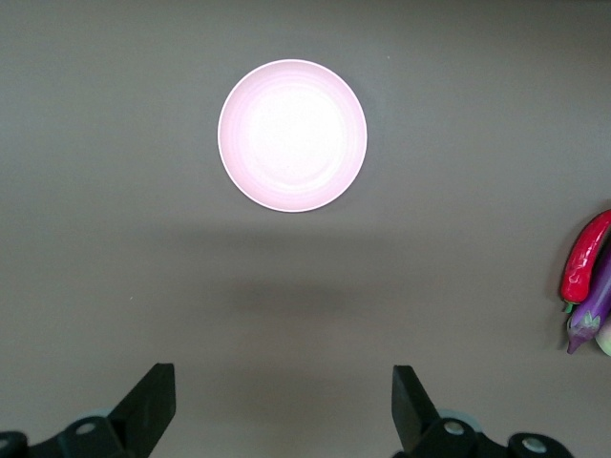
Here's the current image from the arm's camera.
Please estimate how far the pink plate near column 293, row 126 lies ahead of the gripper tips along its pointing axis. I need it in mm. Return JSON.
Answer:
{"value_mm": 358}
